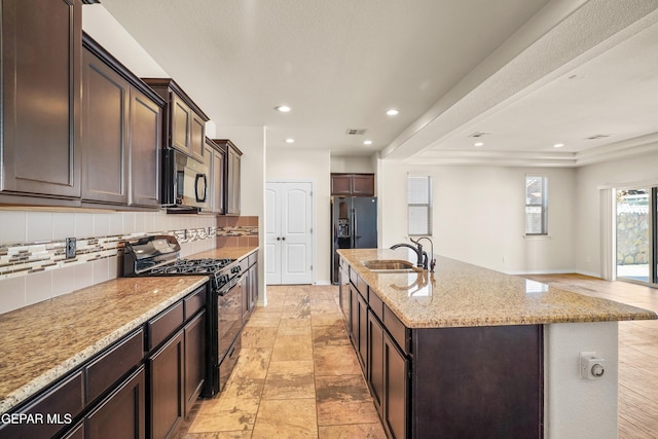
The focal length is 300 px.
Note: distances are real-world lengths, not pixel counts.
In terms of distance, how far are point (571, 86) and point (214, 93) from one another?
3.79 metres

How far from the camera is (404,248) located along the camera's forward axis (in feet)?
15.6

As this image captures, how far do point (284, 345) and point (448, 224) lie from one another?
195 inches

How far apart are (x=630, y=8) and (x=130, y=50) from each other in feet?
10.6

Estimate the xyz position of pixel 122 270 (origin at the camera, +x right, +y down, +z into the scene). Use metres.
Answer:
(-1.46, 0.36, 2.13)

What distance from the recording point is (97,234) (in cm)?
190

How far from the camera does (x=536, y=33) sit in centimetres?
192

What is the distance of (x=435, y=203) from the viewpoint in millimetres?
6668

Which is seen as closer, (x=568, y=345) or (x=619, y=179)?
(x=568, y=345)

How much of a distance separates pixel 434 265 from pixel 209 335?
173 cm

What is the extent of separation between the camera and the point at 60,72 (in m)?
1.14

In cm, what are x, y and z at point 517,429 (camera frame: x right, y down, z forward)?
(83, 93, 132)

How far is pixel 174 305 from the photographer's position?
65.0 inches

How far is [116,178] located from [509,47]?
2718 millimetres

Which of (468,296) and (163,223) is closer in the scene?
(468,296)

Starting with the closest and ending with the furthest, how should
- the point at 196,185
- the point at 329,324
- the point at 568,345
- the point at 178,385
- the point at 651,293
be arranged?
the point at 568,345, the point at 178,385, the point at 196,185, the point at 329,324, the point at 651,293

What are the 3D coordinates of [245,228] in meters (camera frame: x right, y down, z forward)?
(-1.22, 0.14, 4.38)

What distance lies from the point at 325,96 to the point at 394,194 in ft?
12.0

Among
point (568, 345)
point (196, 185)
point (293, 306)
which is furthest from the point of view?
point (293, 306)

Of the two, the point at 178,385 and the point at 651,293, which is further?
the point at 651,293

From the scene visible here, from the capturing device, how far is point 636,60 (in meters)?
2.62

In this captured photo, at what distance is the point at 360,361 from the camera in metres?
2.51

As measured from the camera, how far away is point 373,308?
1990mm
